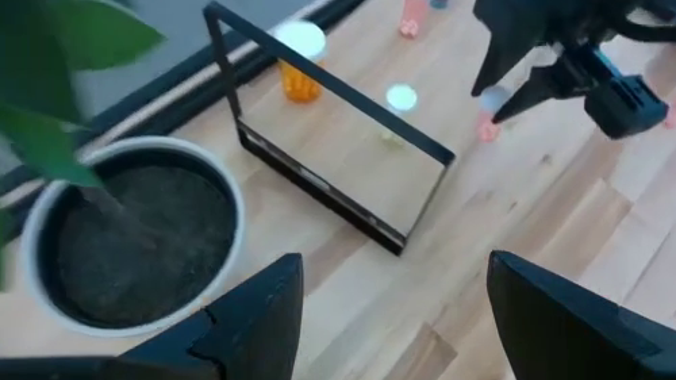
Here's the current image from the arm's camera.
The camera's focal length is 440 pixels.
How far does the hand need to go straight ahead to be even with the plant pot at (122, 286)? Roughly is fine.
Answer: Approximately 0.14 metres.
Do you know how far the fingertips are from the white pot at (130, 145)? Roughly is fine.
Answer: Approximately 0.26 metres.
How far left or right of the fingertips is the plant pot at (122, 286)? Roughly is fine.
Answer: 0.16 metres left.
